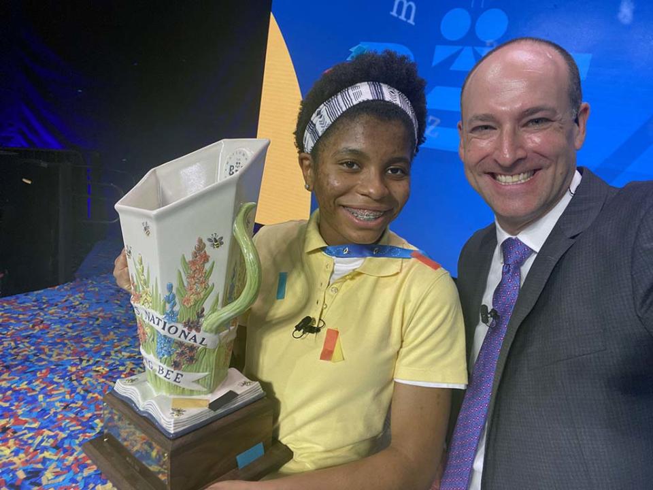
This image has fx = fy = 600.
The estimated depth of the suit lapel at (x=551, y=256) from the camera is 34.3in.
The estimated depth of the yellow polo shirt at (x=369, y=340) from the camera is 32.4in.
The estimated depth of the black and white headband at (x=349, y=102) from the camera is 32.9in.
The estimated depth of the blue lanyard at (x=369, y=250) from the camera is 34.1in.
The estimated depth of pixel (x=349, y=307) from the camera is 33.3in.
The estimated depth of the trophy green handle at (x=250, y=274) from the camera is 29.4in.
